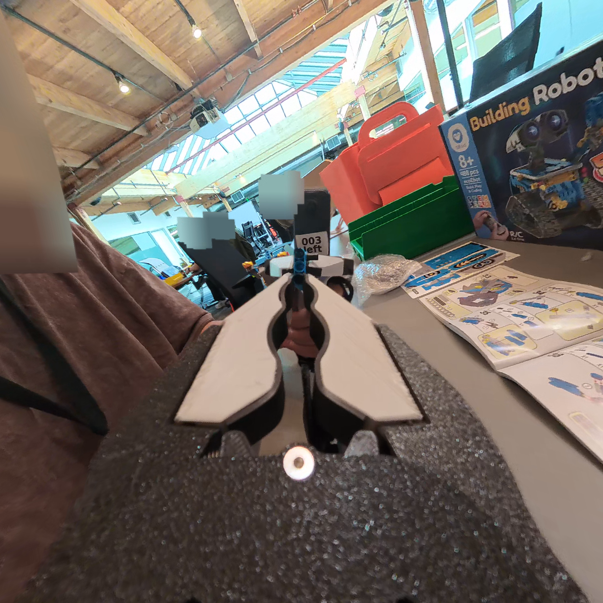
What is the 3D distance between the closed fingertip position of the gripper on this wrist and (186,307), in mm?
384

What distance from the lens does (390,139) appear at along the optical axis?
65.9 centimetres

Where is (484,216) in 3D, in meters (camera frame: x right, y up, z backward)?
(0.330, 0.153, -0.455)

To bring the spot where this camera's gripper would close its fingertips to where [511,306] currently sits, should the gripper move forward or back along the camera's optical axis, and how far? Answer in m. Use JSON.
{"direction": "forward", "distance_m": 0.132}

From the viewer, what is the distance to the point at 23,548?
0.207 metres

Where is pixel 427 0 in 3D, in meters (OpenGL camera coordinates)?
(2.097, 5.012, -4.208)

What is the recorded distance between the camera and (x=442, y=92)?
4748 mm

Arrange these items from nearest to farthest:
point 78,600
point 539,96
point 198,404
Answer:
1. point 78,600
2. point 198,404
3. point 539,96

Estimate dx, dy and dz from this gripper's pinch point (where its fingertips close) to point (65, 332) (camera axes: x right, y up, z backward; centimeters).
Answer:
(-28.5, -5.3, -15.5)

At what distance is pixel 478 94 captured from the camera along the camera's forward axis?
111.6 centimetres

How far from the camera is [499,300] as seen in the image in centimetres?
31.4

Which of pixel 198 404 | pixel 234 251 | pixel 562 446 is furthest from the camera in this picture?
pixel 234 251

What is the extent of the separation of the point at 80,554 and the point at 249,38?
18.455 ft

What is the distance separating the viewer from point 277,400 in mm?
72

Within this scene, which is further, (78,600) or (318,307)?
(318,307)

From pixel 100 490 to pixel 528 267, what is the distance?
477mm

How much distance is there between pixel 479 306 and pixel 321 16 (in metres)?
5.696

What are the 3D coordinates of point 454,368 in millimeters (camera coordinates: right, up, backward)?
(162, -71, -267)

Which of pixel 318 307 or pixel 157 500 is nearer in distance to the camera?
pixel 157 500

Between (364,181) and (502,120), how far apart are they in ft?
1.241

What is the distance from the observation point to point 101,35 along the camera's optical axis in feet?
9.258

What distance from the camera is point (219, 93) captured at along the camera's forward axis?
14.054 ft

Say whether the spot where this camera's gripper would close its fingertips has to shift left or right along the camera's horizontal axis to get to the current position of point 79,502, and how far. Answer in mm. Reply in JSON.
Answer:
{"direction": "left", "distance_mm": 43}

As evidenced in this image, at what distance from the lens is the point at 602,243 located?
31.2 centimetres

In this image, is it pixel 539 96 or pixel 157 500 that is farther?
pixel 539 96

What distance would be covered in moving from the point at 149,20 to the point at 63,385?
452.7cm

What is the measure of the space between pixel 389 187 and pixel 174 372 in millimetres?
761
